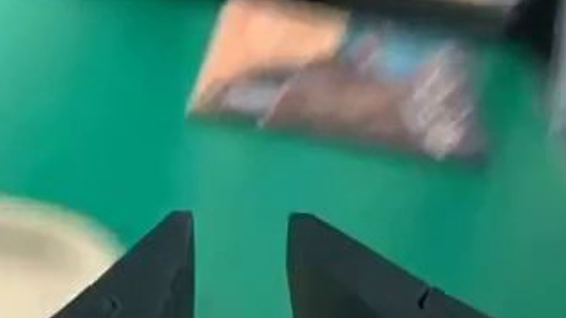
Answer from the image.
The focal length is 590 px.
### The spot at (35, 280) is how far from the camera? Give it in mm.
373 millimeters

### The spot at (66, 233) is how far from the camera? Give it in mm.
383 millimeters

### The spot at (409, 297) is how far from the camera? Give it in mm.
78 millimeters

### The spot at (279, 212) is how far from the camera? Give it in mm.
483 millimeters

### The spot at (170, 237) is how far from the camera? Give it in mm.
94 millimeters

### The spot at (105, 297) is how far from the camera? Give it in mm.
70 millimeters

